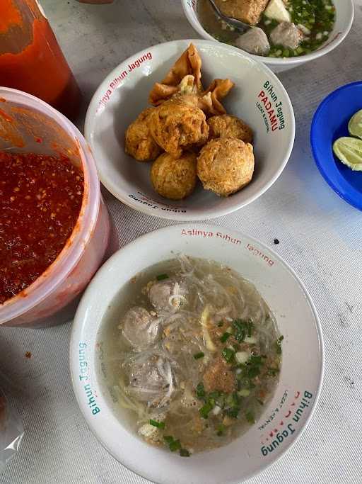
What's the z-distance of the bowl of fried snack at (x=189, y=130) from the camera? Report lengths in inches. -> 18.5
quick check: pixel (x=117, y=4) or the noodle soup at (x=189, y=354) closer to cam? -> noodle soup at (x=189, y=354)
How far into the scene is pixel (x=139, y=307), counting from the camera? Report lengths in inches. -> 18.4
